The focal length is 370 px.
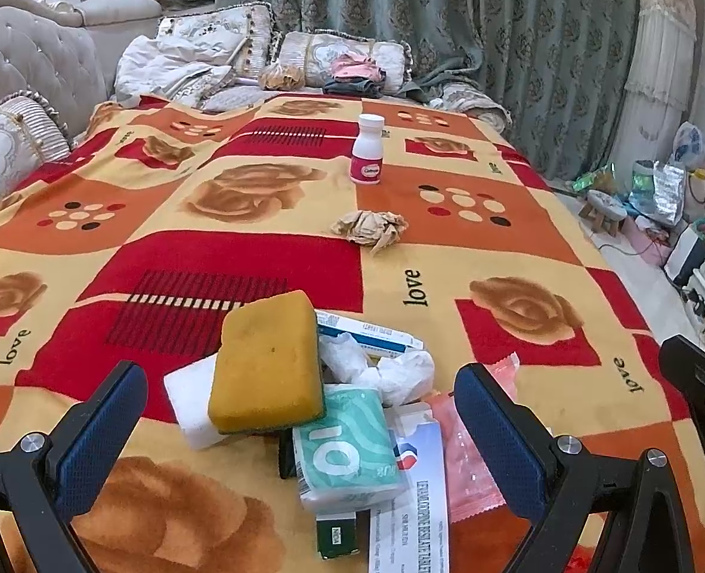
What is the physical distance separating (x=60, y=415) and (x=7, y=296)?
0.266m

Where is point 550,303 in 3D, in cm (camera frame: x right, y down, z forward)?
(23.4, 2.2, 38.8)

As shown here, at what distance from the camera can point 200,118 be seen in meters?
0.972

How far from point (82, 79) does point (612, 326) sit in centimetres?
165.6

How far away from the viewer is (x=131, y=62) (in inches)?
47.62

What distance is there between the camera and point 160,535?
16.6 cm

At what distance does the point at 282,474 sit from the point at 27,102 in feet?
3.731

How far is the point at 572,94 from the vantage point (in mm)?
1783

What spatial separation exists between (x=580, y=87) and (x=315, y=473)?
254.7 centimetres

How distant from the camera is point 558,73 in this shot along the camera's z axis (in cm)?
172.0

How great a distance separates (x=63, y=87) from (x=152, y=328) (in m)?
1.206

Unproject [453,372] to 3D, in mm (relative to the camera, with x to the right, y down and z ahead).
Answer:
(88, 74, 304)

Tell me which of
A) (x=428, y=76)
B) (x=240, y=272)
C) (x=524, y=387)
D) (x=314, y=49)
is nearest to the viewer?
(x=524, y=387)

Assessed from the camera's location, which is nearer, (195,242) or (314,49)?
(195,242)

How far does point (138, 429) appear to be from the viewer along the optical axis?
21.8 centimetres

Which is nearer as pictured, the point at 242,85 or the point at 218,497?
the point at 218,497

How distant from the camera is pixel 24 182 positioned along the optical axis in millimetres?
552

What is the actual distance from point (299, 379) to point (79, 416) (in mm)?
131

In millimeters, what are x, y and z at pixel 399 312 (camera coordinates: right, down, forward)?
(46, 25, 354)

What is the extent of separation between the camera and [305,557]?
0.176 m

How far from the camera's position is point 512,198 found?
23.34 inches

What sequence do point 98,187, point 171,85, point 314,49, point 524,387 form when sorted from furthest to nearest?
1. point 314,49
2. point 171,85
3. point 98,187
4. point 524,387
